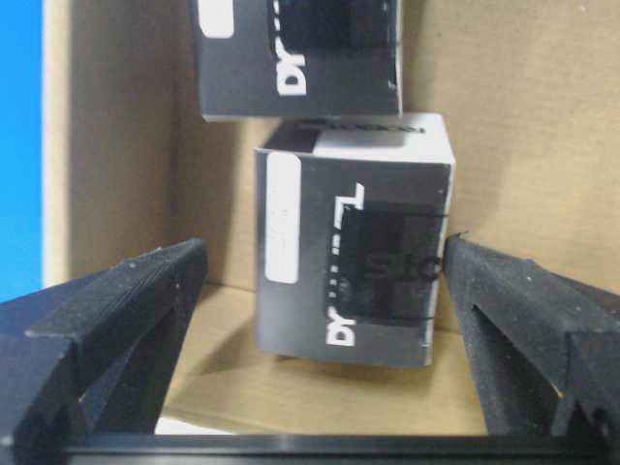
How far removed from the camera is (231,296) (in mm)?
223

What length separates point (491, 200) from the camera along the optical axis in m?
0.204

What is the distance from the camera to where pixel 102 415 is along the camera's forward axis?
0.383 ft

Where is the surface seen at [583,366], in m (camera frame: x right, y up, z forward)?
(0.041, -0.018, 0.092)

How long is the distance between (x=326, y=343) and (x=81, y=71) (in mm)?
89

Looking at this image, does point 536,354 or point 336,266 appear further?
point 336,266

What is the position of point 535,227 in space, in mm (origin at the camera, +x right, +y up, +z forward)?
(75, 5, 206)

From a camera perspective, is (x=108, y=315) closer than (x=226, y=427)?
Yes

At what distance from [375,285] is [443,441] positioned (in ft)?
0.252

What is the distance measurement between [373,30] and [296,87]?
21 millimetres

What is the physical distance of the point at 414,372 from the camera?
20.2 cm

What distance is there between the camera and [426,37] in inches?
7.31

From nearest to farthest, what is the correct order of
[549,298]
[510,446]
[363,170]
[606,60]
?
[510,446]
[549,298]
[363,170]
[606,60]

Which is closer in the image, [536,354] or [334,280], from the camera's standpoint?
[536,354]

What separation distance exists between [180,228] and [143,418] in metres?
0.108

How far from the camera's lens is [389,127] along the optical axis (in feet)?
0.555

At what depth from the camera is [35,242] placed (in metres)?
0.231

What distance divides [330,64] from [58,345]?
83 millimetres

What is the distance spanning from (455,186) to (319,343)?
0.074 m

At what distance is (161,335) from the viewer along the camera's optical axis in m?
0.131

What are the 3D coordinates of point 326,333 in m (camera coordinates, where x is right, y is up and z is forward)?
(0.005, -0.024, 0.164)

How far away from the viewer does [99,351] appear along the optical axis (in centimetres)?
9.7

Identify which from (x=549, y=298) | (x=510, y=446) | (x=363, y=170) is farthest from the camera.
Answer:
(x=363, y=170)
